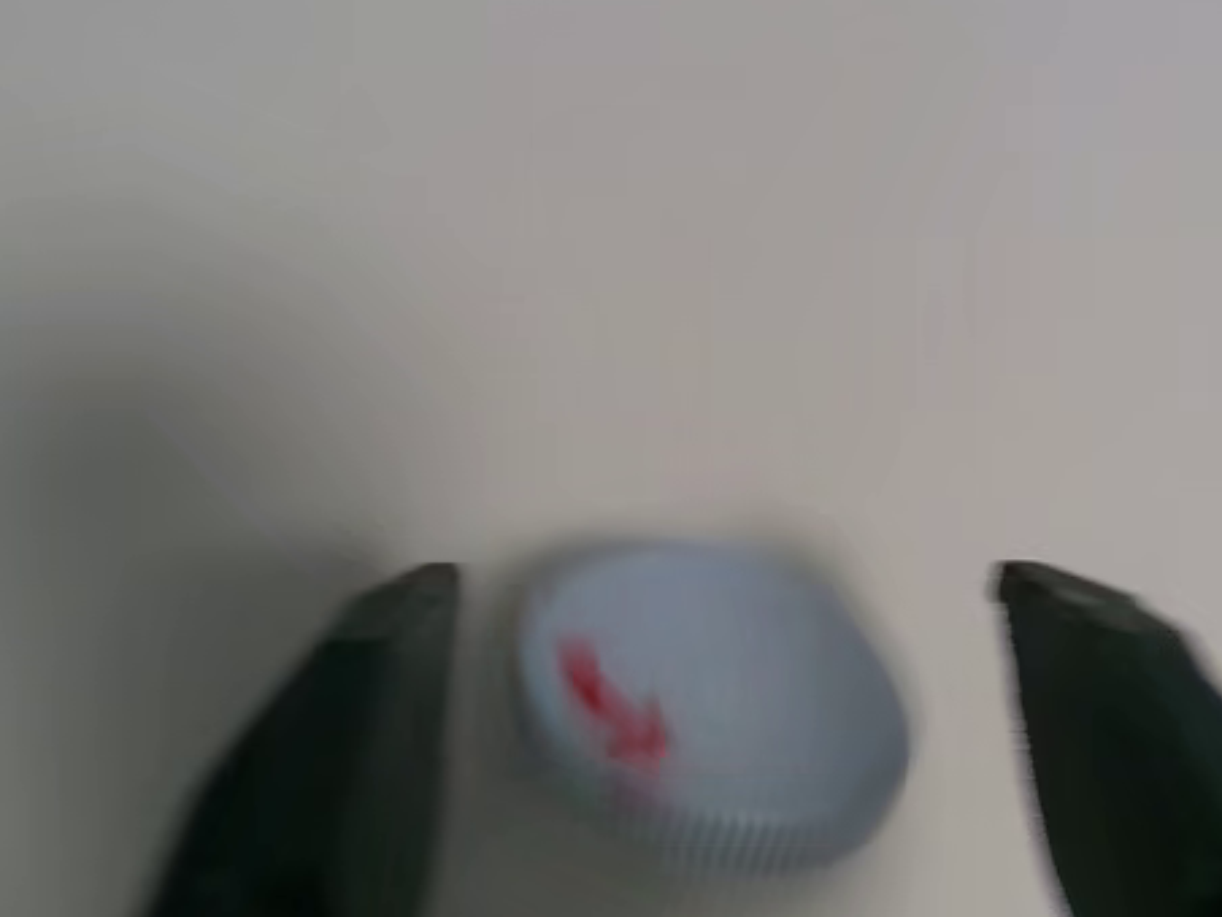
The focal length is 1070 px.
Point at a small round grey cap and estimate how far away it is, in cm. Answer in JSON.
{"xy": [734, 647], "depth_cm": 15.7}
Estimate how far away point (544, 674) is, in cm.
15.2
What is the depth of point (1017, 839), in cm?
16.3
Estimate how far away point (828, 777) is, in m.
0.15
